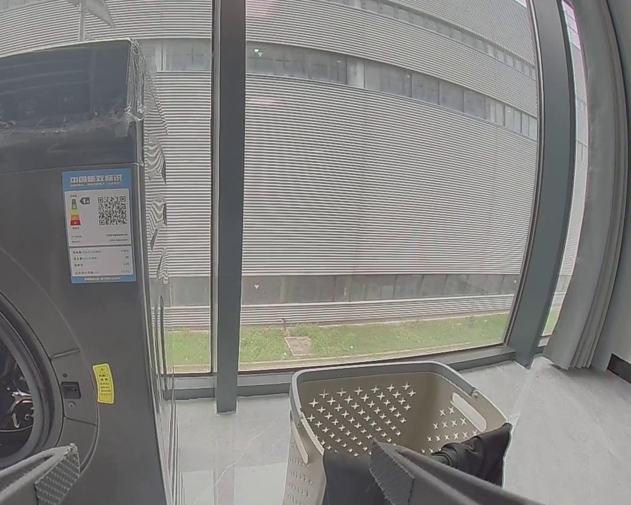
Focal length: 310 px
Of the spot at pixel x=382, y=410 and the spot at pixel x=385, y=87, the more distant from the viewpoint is the spot at pixel x=385, y=87.
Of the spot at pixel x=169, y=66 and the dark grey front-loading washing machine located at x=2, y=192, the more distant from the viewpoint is the spot at pixel x=169, y=66.
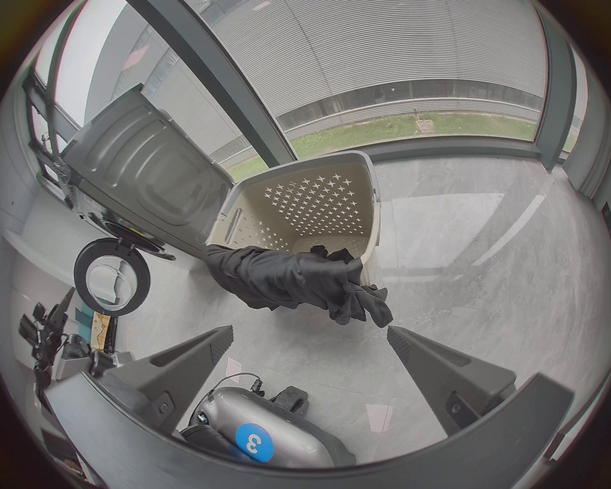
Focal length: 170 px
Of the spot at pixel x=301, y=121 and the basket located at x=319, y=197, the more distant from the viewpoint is the spot at pixel x=301, y=121.
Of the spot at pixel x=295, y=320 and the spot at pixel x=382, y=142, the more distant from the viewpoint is the spot at pixel x=382, y=142.
